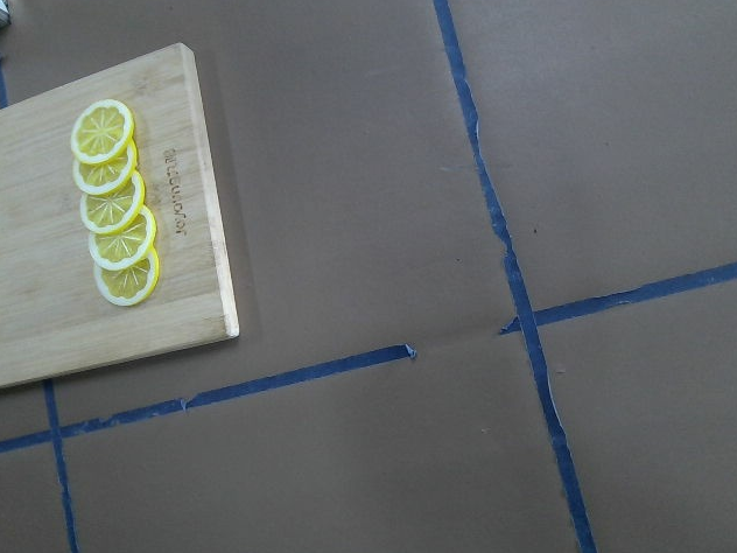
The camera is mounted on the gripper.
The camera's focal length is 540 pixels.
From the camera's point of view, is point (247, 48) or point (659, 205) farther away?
It would be point (247, 48).
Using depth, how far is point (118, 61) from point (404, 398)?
I'd say 37.3 cm.
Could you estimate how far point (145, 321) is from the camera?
The depth is 42.3 cm.
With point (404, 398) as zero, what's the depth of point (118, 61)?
Point (118, 61) is farther by 8.3 cm.
